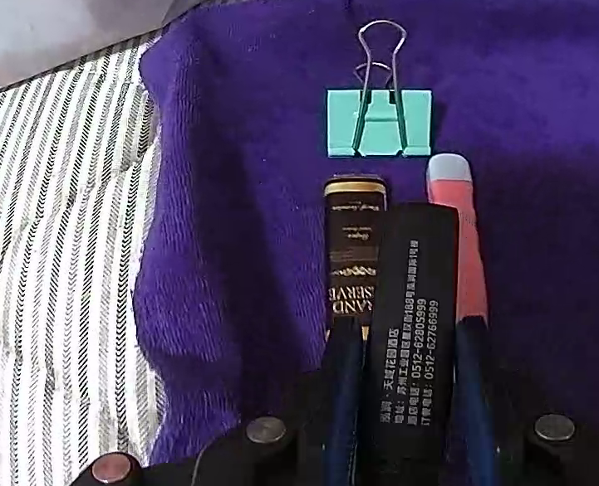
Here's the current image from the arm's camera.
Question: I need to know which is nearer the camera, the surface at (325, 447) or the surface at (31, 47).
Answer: the surface at (325, 447)

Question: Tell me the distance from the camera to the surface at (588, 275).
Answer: 6.7 in

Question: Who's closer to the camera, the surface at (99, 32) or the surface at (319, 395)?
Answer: the surface at (319, 395)

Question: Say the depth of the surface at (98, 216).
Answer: 8.0 in

